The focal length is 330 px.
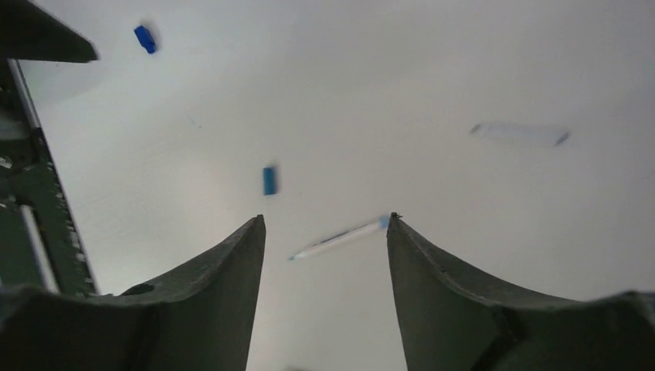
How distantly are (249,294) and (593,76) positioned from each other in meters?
0.391

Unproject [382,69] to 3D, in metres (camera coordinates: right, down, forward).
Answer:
(0.057, -0.126, 0.361)

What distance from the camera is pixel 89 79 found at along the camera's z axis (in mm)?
414

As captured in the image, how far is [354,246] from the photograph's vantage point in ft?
1.177

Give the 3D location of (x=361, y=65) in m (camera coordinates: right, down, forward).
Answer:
(0.035, -0.132, 0.365)

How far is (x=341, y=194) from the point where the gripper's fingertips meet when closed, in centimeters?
21.4

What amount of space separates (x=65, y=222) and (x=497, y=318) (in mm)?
507

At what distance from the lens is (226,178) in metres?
0.383

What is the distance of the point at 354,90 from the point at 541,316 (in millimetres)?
344

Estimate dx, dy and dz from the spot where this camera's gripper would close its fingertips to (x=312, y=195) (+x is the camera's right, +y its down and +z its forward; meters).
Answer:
(-0.018, -0.006, 0.218)

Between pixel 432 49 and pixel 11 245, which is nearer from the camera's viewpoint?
pixel 432 49

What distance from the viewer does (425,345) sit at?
0.295 feet

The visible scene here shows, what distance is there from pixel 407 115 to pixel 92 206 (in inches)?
15.48

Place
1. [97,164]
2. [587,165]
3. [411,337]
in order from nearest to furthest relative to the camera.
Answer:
[411,337], [587,165], [97,164]

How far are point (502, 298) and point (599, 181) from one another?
1.149ft

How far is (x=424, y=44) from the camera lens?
35.6 cm

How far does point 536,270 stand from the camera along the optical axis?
0.332m

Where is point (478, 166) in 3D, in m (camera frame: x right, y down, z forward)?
(0.153, -0.020, 0.343)

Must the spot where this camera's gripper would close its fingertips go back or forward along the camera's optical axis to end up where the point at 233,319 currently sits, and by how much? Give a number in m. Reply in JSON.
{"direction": "back", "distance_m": 0.052}

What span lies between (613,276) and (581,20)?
257 millimetres

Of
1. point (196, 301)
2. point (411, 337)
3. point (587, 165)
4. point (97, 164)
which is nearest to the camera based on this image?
point (196, 301)

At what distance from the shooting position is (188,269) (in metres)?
0.089

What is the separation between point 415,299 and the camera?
10.0 cm

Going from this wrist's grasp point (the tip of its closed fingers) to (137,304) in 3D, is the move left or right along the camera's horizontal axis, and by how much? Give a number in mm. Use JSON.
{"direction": "left", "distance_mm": 30}

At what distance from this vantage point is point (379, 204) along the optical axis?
14.04 inches

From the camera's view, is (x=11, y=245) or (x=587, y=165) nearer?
(x=587, y=165)

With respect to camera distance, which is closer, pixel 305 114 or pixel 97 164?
pixel 305 114
